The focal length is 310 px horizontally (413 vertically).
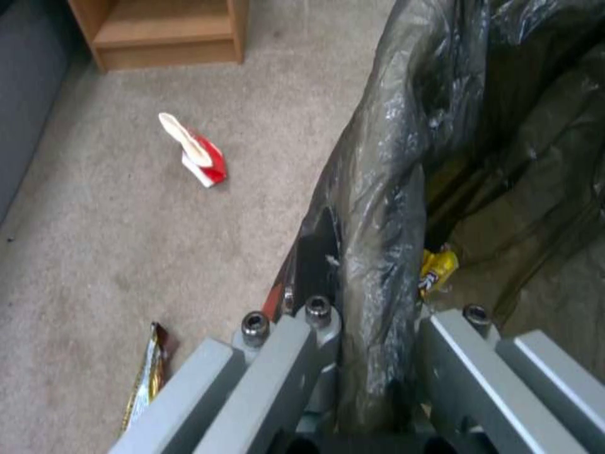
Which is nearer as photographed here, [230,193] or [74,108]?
[230,193]

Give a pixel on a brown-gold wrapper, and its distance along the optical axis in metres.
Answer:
(148, 379), 0.463 metres

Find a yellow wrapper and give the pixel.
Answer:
(438, 272)

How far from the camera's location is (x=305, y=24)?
0.937m

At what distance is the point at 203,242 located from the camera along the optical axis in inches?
23.36

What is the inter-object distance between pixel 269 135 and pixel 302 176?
12.9 cm

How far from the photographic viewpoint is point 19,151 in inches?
26.25

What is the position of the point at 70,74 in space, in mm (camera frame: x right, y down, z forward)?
(-659, -336, 857)

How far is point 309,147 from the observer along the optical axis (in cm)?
69.9

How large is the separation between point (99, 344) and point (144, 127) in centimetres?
41.4

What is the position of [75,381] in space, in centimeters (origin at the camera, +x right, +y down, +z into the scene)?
(-36.0, 17.6, 48.2)

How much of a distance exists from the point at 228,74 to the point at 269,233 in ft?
1.394

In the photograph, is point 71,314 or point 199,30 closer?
point 71,314

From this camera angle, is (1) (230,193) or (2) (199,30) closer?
(1) (230,193)

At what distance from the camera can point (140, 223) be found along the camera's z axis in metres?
0.619

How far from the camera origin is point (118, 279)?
22.13 inches

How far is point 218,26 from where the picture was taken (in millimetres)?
818

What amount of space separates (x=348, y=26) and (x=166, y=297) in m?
0.773

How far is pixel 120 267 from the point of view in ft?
1.884
